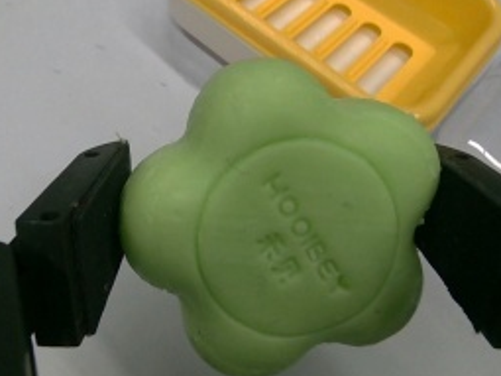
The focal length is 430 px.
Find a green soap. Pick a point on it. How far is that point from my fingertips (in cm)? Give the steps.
Where the fingertips would meet: pixel (266, 178), depth: about 11.2 cm
Green soap: pixel (276, 205), depth: about 7.3 cm
Ahead = object depth - fingertip depth = 7.3 - 11.2 = -3.9 cm
Right of the fingertips: about -0.2 cm
Down from the fingertips: about 0.2 cm
Distance = sqrt(ahead^2 + right^2 + down^2) = sqrt((-3.9)^2 + (-0.2)^2 + 0.2^2) = 3.9 cm
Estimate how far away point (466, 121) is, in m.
0.190
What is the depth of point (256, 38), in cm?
16.3
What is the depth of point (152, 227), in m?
0.074
